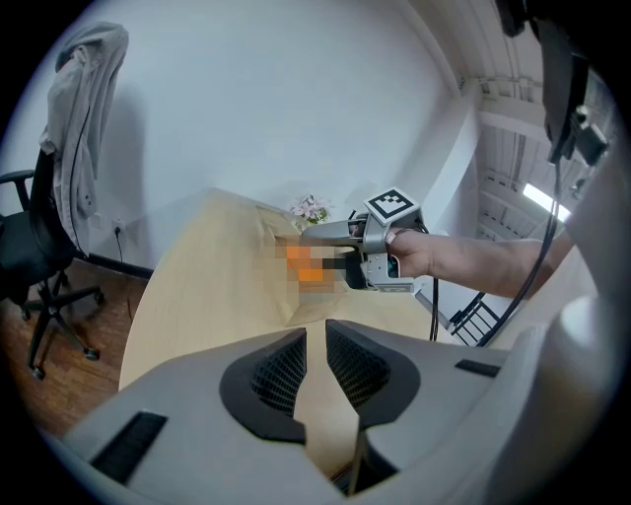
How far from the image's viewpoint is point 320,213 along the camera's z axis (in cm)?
57.7

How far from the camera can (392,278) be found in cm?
17.8

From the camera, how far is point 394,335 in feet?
0.255

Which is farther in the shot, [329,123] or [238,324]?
[329,123]

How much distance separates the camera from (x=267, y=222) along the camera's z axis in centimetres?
40.3

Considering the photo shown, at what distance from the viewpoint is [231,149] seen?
56.2 cm

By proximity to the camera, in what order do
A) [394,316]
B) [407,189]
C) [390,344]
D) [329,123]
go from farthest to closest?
[407,189] → [329,123] → [394,316] → [390,344]

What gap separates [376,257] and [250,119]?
803 millimetres

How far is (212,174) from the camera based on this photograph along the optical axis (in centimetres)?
58.1

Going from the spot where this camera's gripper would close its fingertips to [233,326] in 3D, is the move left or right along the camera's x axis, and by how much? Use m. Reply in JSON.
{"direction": "left", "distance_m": 0.131}

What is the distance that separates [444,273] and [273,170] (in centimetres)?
81.4

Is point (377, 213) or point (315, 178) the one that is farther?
point (315, 178)

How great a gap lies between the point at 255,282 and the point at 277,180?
2.127ft

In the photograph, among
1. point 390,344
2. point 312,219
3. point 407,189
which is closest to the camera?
point 390,344

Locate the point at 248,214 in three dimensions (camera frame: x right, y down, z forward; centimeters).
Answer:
(-27.4, -14.7, 55.6)

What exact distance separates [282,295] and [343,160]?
90.1 cm

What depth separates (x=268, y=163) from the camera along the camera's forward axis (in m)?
0.677

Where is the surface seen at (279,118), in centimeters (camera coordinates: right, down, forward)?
(-18.5, -64.8, 57.3)

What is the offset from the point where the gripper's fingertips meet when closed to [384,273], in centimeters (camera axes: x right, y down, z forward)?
(8.0, -2.4, 7.6)

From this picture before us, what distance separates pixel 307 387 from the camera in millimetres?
166

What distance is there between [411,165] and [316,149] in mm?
919

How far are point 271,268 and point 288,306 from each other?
0.098 metres

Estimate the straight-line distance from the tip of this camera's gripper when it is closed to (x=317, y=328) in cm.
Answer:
18.8

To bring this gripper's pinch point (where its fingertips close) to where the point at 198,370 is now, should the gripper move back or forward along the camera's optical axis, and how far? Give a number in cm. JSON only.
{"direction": "back", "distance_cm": 6.6}

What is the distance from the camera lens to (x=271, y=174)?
2.343ft

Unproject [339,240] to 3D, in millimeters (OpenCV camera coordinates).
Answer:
(34, -17, 225)

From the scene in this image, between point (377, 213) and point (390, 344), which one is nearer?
point (390, 344)
